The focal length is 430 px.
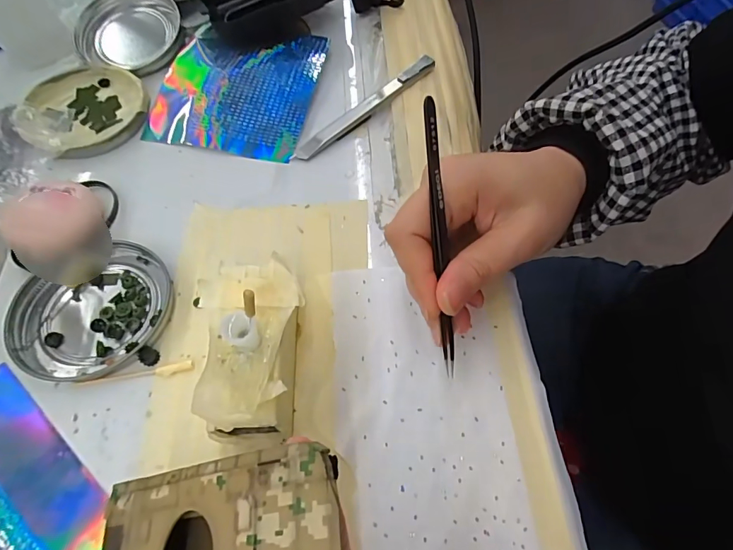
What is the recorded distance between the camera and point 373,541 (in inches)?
7.52

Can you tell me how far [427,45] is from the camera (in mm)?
341

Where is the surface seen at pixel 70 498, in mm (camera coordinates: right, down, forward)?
(-132, 100, 207)

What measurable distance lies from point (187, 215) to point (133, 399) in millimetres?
113

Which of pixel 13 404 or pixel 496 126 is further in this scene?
pixel 496 126

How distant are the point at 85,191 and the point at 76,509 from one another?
0.574 ft

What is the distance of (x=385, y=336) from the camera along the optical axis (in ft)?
0.77

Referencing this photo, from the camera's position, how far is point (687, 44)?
295 millimetres

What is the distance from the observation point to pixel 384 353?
0.23 meters

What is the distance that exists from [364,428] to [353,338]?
4.7 cm

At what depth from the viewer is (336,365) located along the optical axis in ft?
0.75

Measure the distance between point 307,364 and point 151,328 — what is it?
87 millimetres

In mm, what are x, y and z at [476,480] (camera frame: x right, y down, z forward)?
(53, 97, 199)

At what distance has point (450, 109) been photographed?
30.9 centimetres

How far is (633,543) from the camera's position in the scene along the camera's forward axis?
13.26 inches

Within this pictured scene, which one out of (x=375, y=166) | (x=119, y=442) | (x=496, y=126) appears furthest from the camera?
(x=496, y=126)

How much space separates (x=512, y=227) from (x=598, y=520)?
0.31 m

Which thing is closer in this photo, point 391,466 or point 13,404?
point 391,466

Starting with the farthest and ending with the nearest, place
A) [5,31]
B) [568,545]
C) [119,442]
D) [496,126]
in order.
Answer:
[496,126], [5,31], [119,442], [568,545]

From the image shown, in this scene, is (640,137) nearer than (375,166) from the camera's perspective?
Yes

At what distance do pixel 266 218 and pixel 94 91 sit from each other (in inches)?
6.99

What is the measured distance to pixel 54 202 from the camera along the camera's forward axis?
26.2 centimetres

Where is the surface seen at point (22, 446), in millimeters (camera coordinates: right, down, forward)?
(-160, 81, 218)
